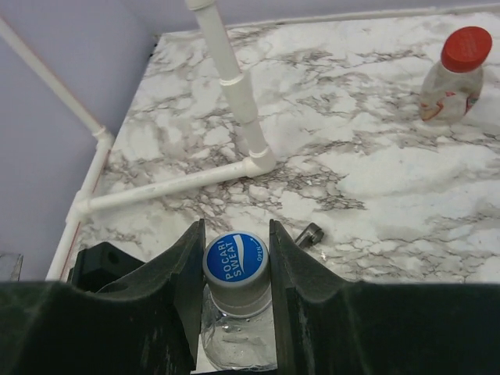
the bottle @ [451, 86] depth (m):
0.347
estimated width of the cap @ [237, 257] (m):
0.026
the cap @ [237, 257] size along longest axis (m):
0.040
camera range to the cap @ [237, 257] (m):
0.130
